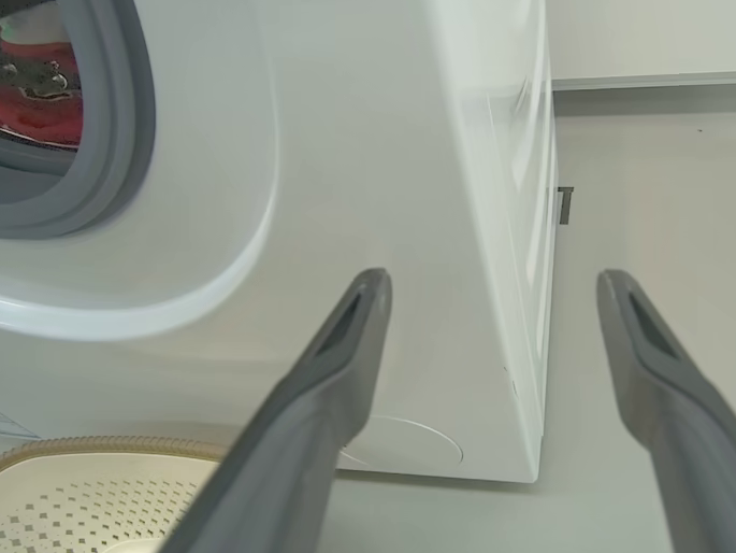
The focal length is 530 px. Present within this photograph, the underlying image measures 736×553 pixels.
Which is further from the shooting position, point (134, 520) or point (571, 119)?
point (571, 119)

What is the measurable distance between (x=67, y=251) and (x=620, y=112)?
79.6 cm

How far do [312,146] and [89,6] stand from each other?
100mm

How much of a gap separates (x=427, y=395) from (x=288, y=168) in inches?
7.09

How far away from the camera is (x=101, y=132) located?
0.900 ft

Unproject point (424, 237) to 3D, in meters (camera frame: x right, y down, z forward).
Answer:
(0.026, -0.019, 0.244)

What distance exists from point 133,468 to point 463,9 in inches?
15.63

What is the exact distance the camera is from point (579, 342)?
0.52 m

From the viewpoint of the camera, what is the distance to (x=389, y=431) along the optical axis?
1.286ft

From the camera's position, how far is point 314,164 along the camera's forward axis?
23.1 centimetres

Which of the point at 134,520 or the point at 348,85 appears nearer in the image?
the point at 348,85

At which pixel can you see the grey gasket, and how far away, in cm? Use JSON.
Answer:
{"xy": [124, 67], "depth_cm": 24.3}

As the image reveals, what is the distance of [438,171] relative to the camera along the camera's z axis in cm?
21.5

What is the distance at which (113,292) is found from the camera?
37.0cm

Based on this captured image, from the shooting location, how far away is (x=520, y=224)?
33.5 centimetres

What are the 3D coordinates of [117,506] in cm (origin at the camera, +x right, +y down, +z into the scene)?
(-20.0, 18.6, 46.4)

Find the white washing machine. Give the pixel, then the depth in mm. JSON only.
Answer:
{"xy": [410, 121], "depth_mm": 203}

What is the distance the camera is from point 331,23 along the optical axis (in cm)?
18.5

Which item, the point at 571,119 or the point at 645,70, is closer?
the point at 645,70
